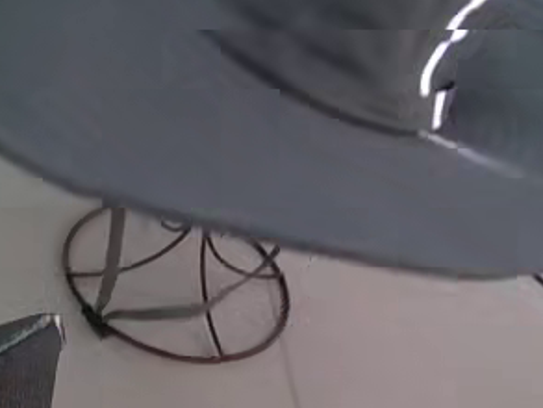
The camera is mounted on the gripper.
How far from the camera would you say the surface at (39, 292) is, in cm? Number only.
39.5
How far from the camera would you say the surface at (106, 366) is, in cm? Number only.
37.3
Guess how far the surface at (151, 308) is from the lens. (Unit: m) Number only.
0.419
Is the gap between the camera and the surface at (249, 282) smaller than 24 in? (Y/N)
Y
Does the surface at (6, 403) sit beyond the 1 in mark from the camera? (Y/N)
Y
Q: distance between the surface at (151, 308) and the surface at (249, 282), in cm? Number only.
7.6
